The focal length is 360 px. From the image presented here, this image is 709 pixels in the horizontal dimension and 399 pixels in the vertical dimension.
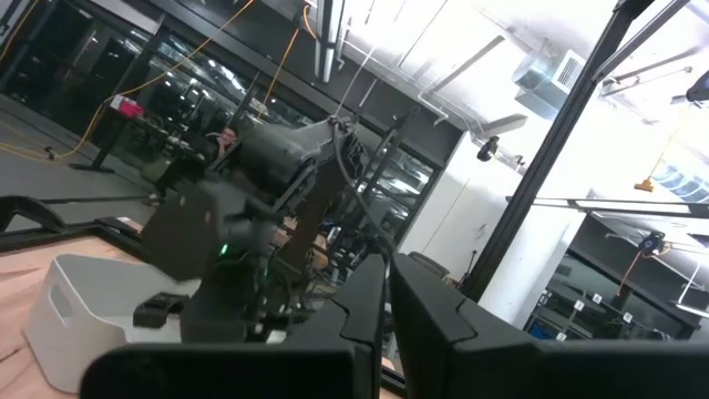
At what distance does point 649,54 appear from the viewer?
8.444ft

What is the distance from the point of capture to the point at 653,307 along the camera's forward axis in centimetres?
451.4

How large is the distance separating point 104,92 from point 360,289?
5.274 m

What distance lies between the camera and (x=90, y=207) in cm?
305.8

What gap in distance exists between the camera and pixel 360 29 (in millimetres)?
4145

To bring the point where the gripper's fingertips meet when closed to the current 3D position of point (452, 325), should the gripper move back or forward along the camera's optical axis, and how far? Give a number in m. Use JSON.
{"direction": "back", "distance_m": 0.046}

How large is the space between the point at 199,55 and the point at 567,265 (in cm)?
539.3

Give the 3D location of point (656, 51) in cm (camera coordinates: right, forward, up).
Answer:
(213.1, 252.9, 107.9)

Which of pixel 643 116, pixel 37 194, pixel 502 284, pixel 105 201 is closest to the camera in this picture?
pixel 37 194

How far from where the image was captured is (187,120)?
4.366m

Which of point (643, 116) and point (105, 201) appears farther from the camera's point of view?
point (105, 201)

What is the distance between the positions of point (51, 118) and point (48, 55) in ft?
2.323

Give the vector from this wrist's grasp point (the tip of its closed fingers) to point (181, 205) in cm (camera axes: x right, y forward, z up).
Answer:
(-14.6, 16.8, 1.7)

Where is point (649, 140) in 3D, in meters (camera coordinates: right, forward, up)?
(2.601, 3.155, 0.560)

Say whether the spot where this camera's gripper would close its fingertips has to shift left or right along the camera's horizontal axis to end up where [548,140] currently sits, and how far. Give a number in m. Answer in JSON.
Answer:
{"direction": "right", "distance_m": 0.418}

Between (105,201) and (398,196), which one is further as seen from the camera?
(398,196)

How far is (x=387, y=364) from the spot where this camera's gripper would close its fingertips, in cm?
86.2

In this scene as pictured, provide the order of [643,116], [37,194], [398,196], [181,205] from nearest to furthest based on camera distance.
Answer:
[181,205] → [37,194] → [643,116] → [398,196]

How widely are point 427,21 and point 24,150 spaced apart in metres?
4.075

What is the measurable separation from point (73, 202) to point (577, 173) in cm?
456.6

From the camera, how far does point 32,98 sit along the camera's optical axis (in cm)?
414.6

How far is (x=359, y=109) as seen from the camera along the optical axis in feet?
15.549

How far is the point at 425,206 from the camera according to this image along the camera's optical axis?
4827 mm

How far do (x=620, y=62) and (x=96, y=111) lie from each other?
16.672ft

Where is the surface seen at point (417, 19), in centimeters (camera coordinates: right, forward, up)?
(58.9, 349.2, 179.6)

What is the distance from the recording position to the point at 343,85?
4.708 metres

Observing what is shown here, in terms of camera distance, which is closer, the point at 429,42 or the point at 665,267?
the point at 429,42
